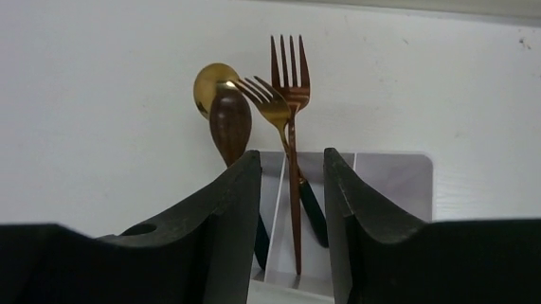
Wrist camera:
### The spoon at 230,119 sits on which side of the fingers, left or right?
From the hand's current position, the spoon at 230,119 is to the left.

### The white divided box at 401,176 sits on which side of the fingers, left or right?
From the hand's current position, the white divided box at 401,176 is to the right.

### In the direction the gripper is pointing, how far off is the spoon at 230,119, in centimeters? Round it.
The forward offset of the spoon at 230,119 from the gripper's fingertips along the tool axis is 9cm.

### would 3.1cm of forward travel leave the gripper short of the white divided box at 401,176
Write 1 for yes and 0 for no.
1

